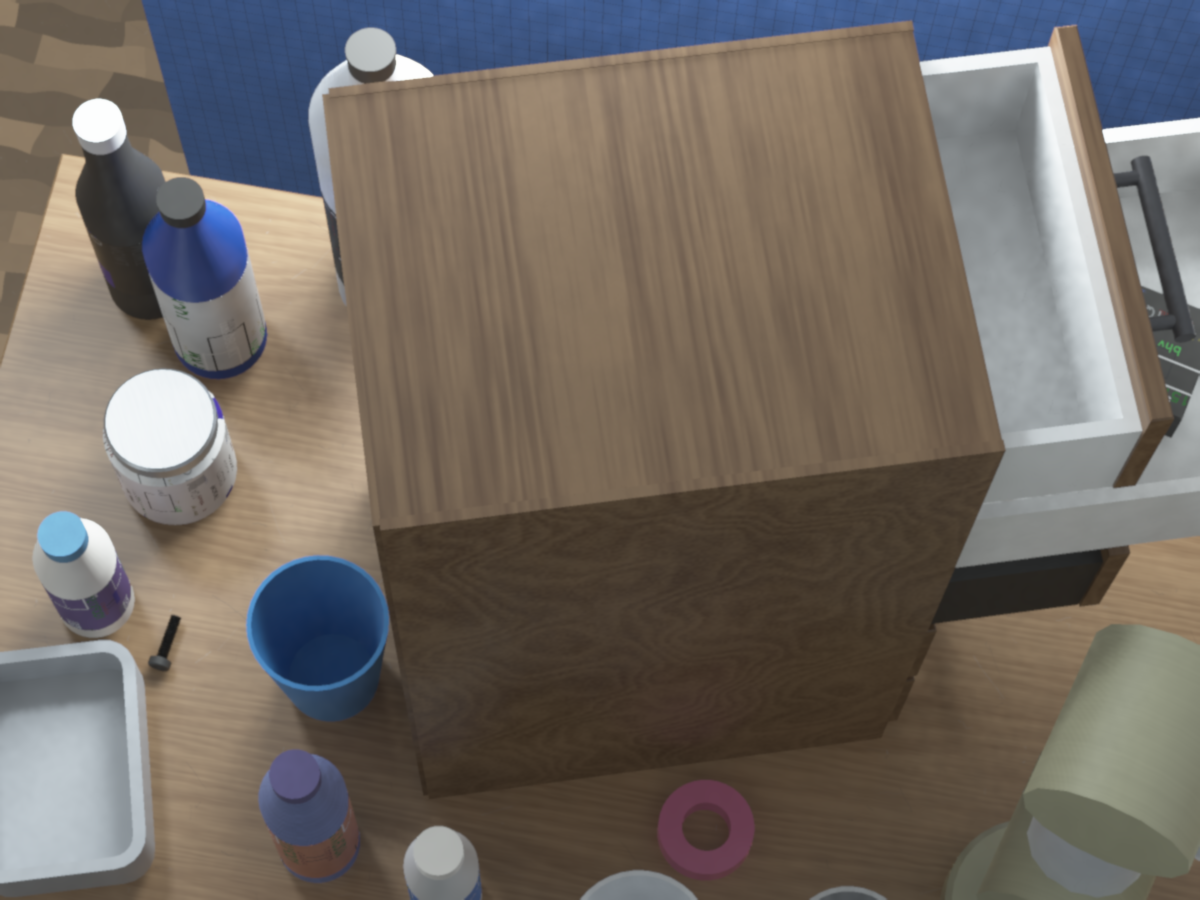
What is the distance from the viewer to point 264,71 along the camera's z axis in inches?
83.31

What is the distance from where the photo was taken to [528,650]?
1.42 metres

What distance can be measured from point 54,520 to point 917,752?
58.2 cm

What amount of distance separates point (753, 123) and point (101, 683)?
2.166 feet

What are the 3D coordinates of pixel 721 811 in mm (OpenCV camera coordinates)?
(79, 236, 1669)

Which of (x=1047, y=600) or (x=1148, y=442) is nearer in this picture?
(x=1148, y=442)

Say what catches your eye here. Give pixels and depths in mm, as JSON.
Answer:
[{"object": "cup", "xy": [320, 634], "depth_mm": 1715}]

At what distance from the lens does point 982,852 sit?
1638mm

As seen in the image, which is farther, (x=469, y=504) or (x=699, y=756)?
(x=699, y=756)

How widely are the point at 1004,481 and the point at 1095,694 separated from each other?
0.382 ft

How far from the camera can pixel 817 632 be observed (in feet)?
4.79

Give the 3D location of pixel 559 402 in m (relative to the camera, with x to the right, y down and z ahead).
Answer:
(-0.020, -0.023, 1.238)

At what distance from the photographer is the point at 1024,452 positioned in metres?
1.27

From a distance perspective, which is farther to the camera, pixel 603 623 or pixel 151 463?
pixel 151 463

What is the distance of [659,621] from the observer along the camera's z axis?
4.596 feet

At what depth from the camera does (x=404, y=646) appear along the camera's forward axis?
54.24 inches

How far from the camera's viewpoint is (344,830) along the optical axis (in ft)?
5.20

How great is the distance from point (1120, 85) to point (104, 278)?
75.8 cm
